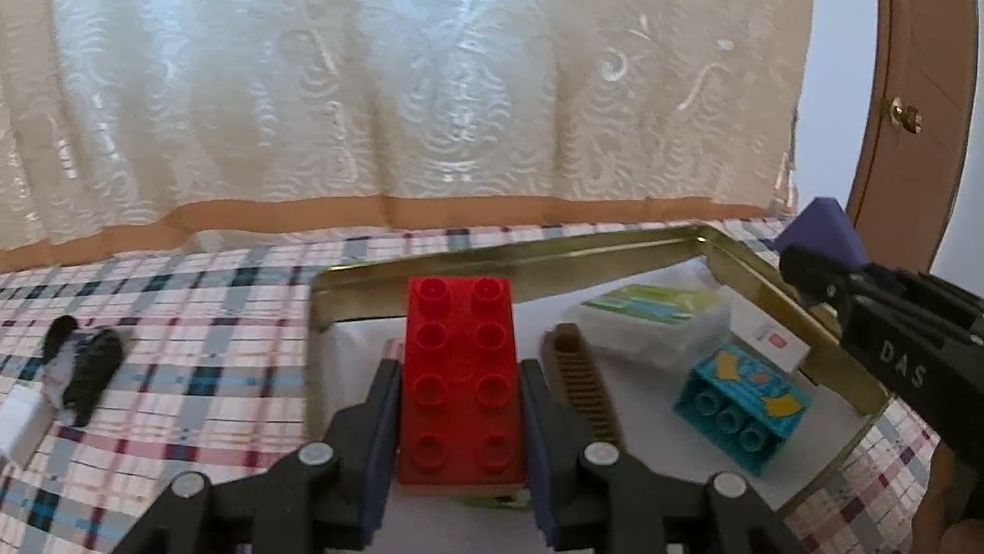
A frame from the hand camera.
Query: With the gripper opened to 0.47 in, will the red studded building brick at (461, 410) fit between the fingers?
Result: nope
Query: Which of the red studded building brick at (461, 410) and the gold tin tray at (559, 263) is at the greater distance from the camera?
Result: the gold tin tray
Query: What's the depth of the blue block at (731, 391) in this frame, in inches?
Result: roughly 6.6 in
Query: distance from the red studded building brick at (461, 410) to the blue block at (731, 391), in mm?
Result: roughly 147 mm
